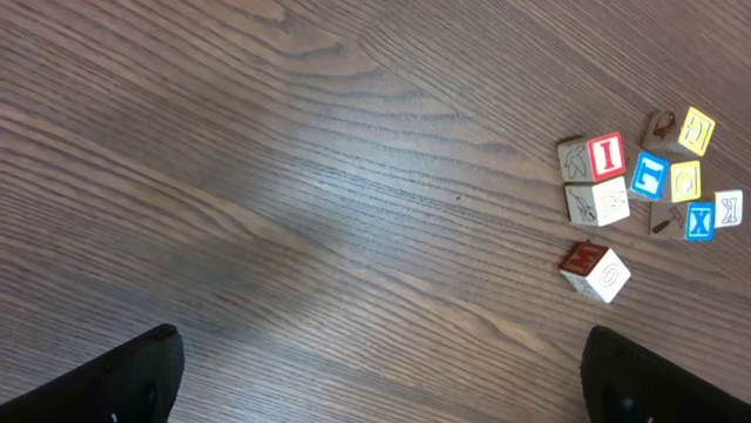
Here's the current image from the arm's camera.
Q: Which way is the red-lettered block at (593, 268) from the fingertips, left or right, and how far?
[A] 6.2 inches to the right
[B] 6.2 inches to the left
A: [A]
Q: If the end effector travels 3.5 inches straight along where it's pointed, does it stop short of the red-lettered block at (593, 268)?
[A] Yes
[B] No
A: [A]
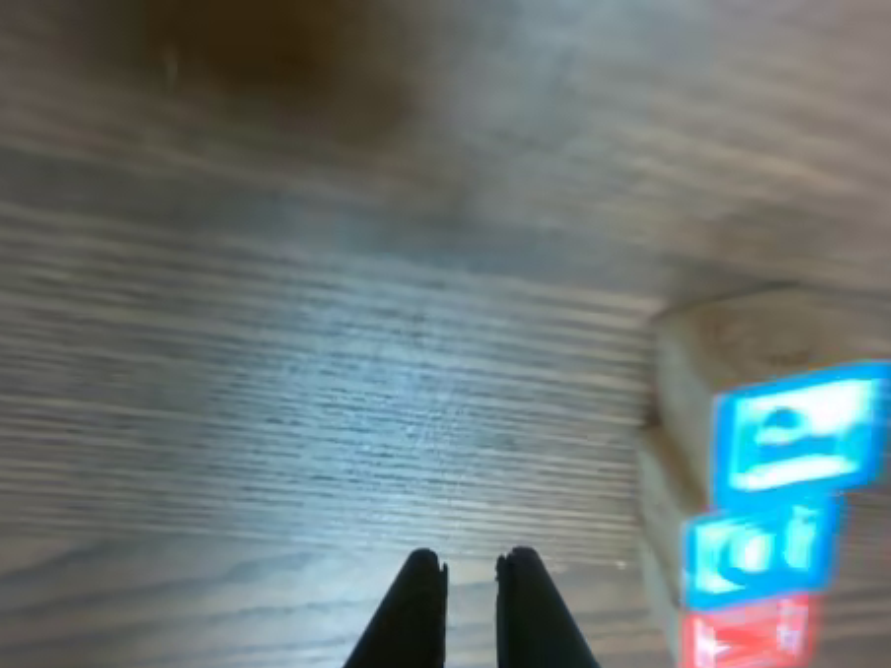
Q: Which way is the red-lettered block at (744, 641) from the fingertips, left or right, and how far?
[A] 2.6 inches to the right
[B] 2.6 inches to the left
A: [A]
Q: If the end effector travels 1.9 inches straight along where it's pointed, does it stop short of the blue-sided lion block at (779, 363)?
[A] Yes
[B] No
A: [B]
